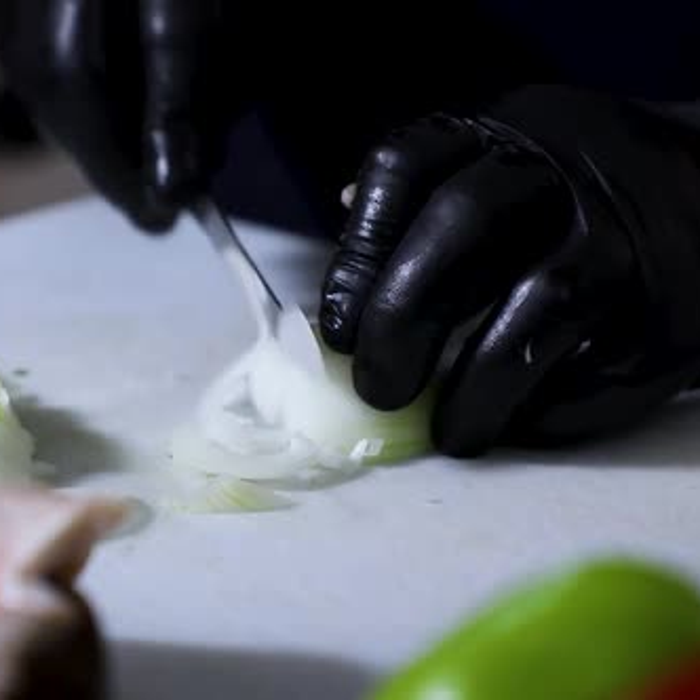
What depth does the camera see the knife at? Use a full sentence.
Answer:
The knife sits 818 mm from the camera.
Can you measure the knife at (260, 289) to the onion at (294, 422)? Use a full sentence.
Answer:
Between the knife at (260, 289) and the onion at (294, 422), the distance is 61 mm.
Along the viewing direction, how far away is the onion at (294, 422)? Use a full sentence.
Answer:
From the viewpoint of this photo, the onion at (294, 422) is 779 mm away.
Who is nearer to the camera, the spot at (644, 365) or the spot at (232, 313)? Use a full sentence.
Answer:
In the depth comparison of the spot at (644, 365) and the spot at (232, 313), the closer one is the spot at (644, 365).
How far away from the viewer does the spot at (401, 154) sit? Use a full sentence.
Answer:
The range from the camera to the spot at (401, 154) is 764 mm.
